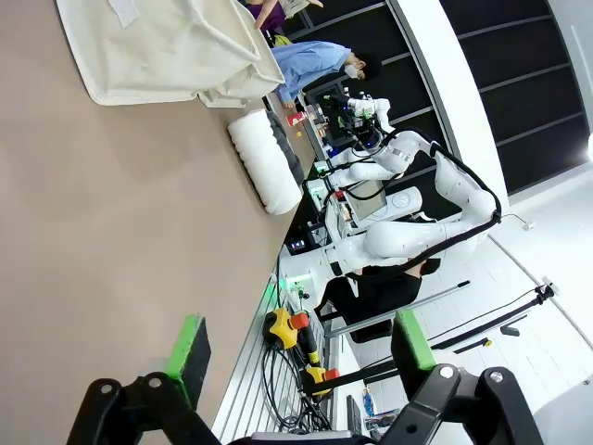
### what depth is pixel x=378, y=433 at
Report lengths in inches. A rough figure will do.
45 in

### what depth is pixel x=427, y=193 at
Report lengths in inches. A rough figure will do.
176 in

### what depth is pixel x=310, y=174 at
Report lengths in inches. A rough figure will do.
95 in

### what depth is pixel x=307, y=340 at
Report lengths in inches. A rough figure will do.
36 in

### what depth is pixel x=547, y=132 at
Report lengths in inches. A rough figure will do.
139 in

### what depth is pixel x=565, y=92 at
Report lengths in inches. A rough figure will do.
129 in

